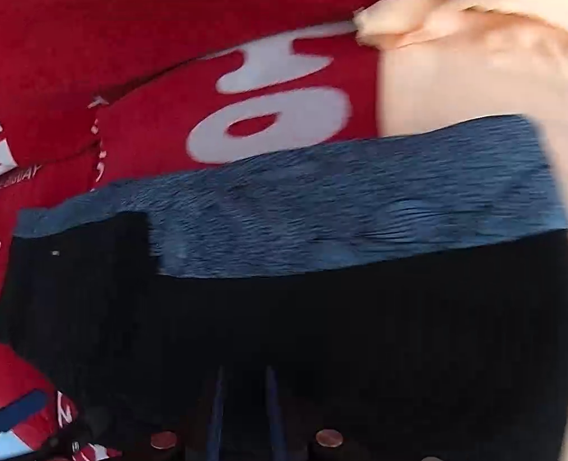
I'm trying to tell which is farther from the camera, the spot at (489, 130) or the spot at (176, 29).
a. the spot at (489, 130)
b. the spot at (176, 29)

b

Which is the more faraway one, the spot at (236, 204) or the spot at (78, 13)?
a. the spot at (236, 204)
b. the spot at (78, 13)

b

the depth at the spot at (121, 65)?
a. 12.0 inches
b. 23.9 inches

a

Judging by depth only, is the spot at (94, 205) nearer to the viewer than the spot at (331, 85)?
a. No
b. Yes

a

